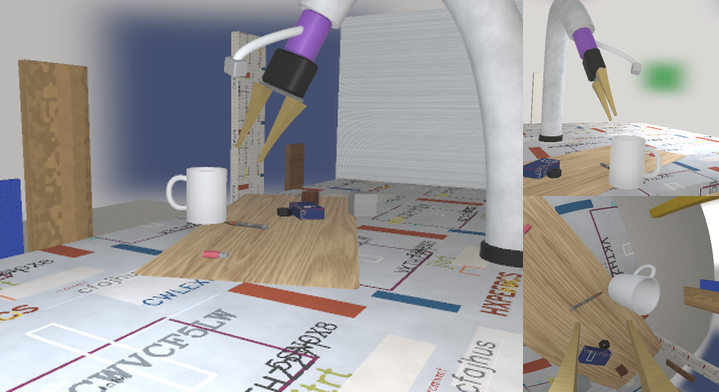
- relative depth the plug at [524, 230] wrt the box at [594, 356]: -12.4 cm.
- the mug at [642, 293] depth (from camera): 27.4 cm.
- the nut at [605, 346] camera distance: 30.0 cm.
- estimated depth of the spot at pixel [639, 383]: 47.2 cm.
